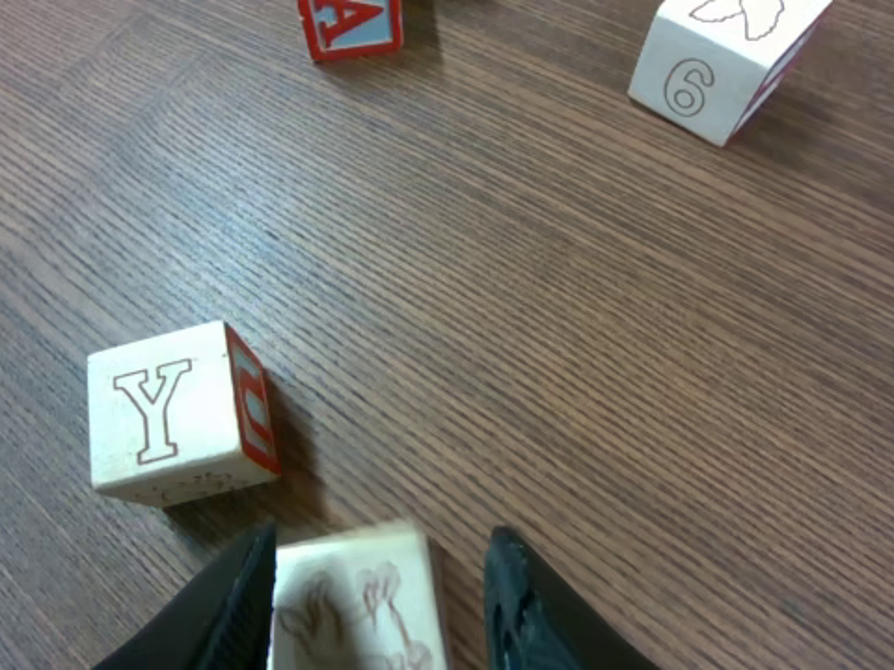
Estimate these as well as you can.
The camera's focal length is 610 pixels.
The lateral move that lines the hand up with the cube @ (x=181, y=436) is 3.9 cm left.
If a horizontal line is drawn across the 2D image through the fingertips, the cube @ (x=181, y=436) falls above it.
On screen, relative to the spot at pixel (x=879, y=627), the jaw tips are higher.
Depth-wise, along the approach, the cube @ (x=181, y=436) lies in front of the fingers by 2.7 cm.
